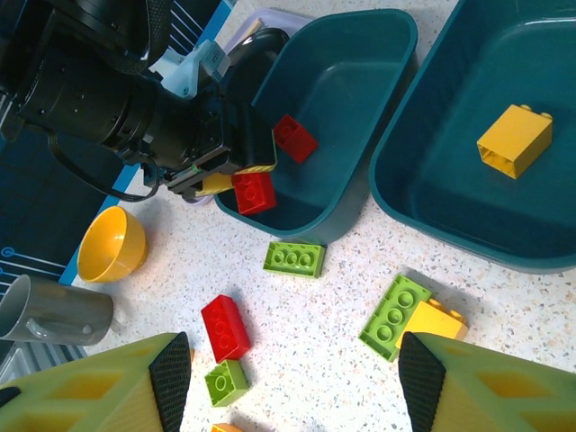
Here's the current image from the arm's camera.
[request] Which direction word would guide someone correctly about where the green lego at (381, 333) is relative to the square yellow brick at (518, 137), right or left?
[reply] left
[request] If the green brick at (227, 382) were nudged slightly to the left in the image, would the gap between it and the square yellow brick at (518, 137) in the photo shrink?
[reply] no
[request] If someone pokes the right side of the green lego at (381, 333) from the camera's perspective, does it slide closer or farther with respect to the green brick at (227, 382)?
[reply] closer
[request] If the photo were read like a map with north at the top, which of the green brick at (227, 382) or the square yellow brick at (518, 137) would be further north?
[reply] the square yellow brick
